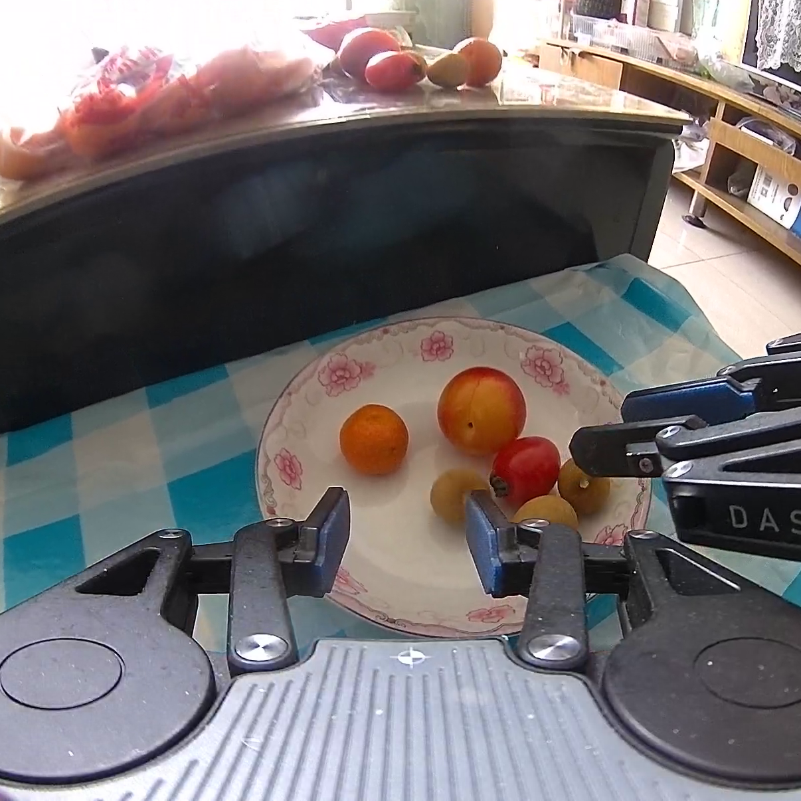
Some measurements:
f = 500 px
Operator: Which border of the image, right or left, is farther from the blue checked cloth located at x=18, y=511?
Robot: right
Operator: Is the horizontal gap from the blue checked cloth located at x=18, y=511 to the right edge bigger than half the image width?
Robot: yes
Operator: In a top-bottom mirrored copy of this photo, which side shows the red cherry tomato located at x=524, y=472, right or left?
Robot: right
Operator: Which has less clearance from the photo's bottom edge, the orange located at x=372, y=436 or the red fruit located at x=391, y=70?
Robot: the orange
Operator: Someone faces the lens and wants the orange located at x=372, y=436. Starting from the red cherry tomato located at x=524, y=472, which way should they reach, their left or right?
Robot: right
